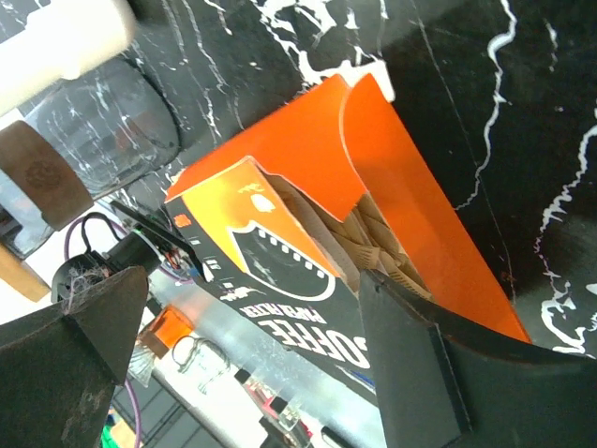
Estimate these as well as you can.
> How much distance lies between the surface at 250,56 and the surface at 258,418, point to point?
110.2 centimetres
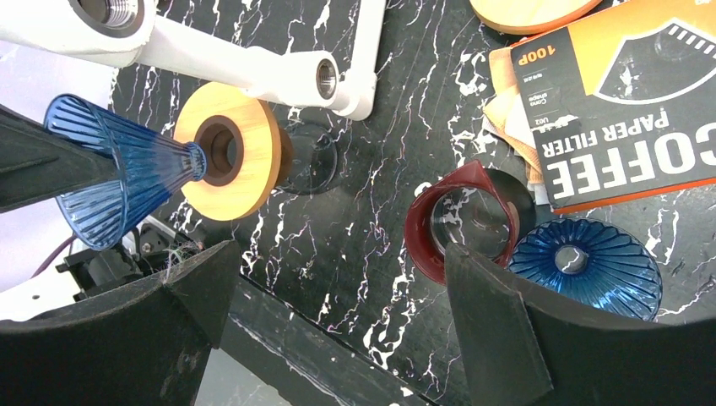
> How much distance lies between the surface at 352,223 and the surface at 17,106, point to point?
56.0 centimetres
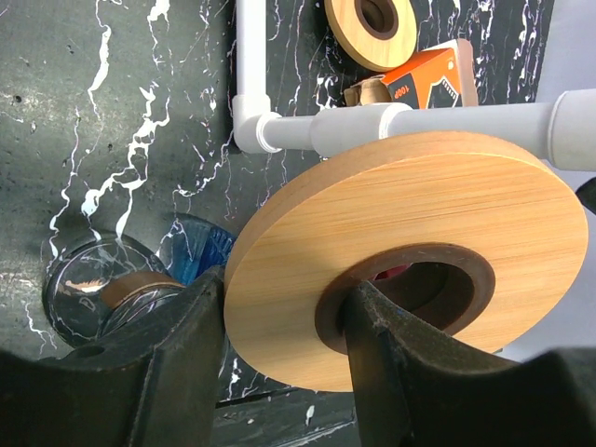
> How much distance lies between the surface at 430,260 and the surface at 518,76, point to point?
74.3 centimetres
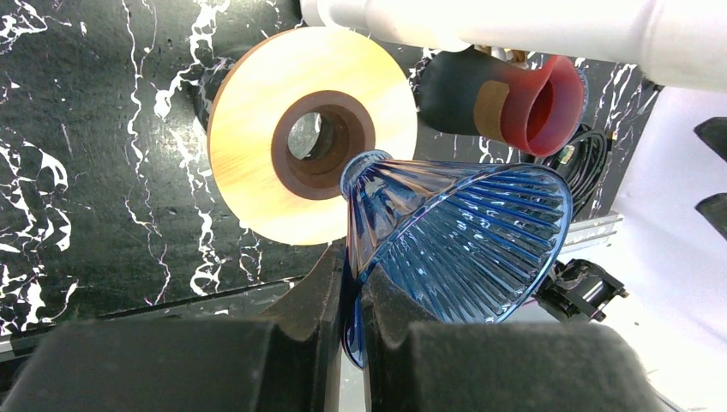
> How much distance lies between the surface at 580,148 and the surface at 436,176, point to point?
56.0 centimetres
